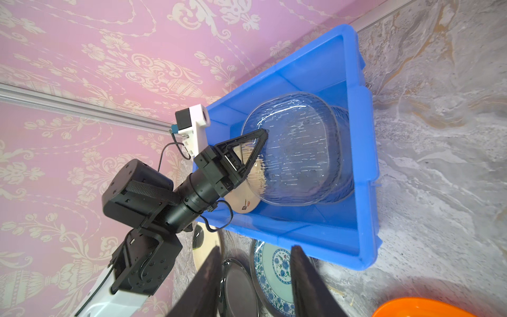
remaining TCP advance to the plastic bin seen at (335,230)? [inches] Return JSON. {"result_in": 4.8}
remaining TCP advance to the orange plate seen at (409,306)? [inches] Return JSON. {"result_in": 1.8}
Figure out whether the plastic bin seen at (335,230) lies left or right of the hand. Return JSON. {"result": "right"}
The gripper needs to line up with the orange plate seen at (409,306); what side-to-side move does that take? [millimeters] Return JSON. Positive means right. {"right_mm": 171}
